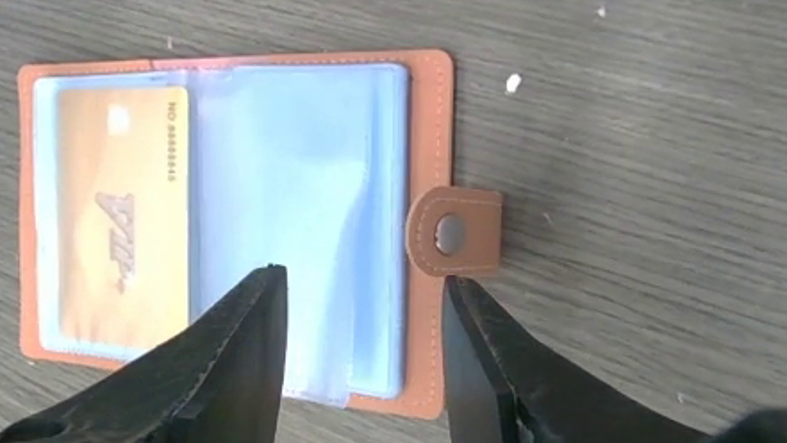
### How long would the gold card be if I held it up to a ruler in centimeters? Tell me briefly.
close to 8 centimetres

### Distance of the card holder at x=318, y=142 from the lens in centimeters? Tell me briefly.
Its depth is about 23 centimetres.

